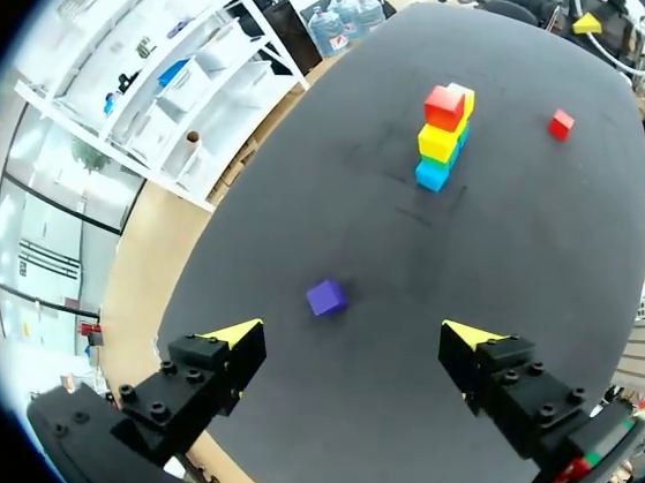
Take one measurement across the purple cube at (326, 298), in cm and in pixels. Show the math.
True size ≈ 3.5 cm
Edge pixels: (321, 282), (332, 313)
Size in pixels = sqrt((332 - 321)^2 + (313 - 282)^2) = 33 px
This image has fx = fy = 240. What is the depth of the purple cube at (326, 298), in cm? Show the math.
Depth = focal length * true size / size in pixels = 240 * 3.5 / 33 = 25.5 cm
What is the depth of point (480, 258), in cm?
24.3
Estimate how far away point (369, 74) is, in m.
0.386
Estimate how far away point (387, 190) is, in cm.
30.3
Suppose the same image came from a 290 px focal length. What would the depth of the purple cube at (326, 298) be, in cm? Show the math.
Depth = focal length * true size / size in pixels = 290 * 3.5 / 33 = 30.8 cm
